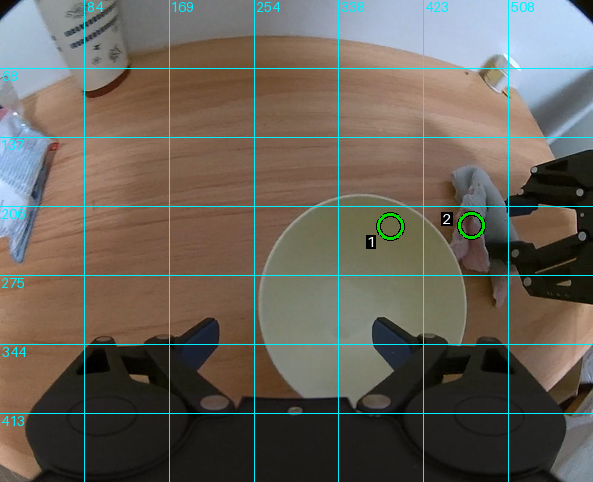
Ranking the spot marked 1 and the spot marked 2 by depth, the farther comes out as the spot marked 2.
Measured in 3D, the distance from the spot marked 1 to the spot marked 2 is 3.5 in.
